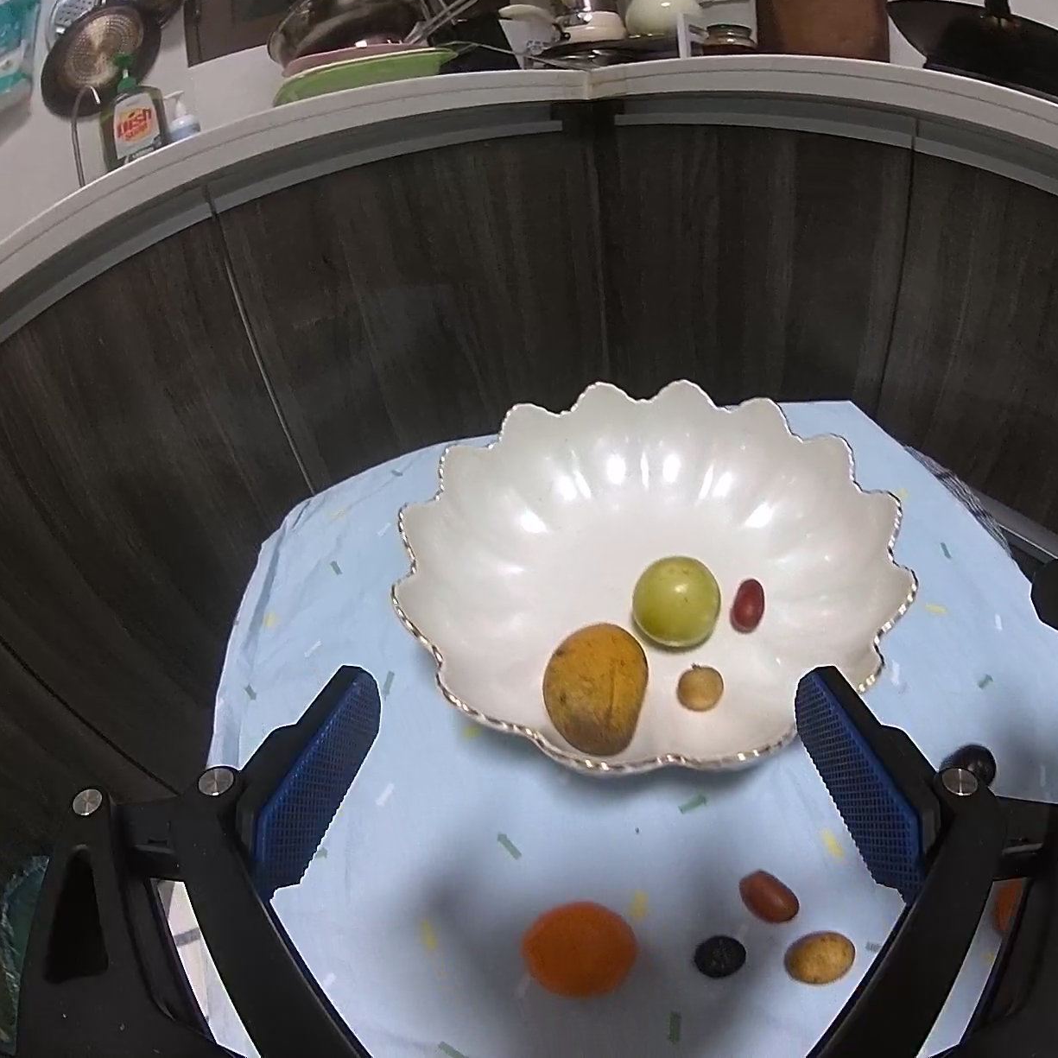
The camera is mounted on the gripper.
**Would the camera flash's light be stronger by the time it reached the red oval fruit located at (769,895) than at the red grape located at (747,605)?**
Yes

**If a finger tracing straight across the picture must touch the yellow-brown mango before the red oval fruit located at (769,895), does it start from the right or left?**
Left

**If this photo were rotated 90 degrees clockwise, would the yellow-brown mango be below or above the red oval fruit located at (769,895)?**
Above

**Using top-left origin pixel coordinates, which of the green round fruit located at (676,601) or the red oval fruit located at (769,895) has the minimum vertical coordinate?**
The green round fruit

**Sorting the red oval fruit located at (769,895) and the yellow-brown mango by pixel row counted from the top, smallest first, which ends up first in the list: the yellow-brown mango or the red oval fruit located at (769,895)?**
The yellow-brown mango

